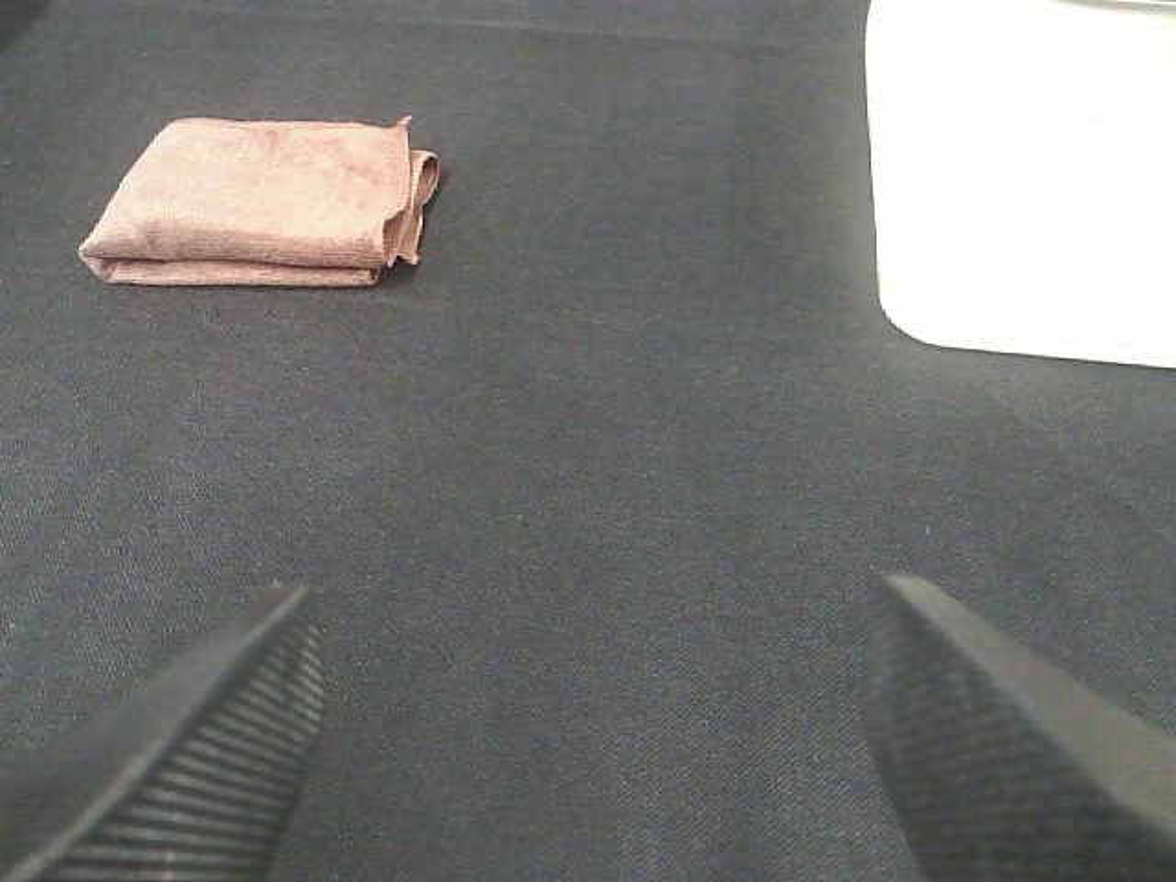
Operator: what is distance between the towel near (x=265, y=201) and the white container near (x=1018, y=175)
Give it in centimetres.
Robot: 43.9 centimetres
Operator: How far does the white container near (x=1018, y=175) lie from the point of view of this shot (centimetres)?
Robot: 55.3 centimetres
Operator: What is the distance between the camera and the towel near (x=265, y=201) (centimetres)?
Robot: 51.6 centimetres
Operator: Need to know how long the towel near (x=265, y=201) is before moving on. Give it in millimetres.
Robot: 174 millimetres
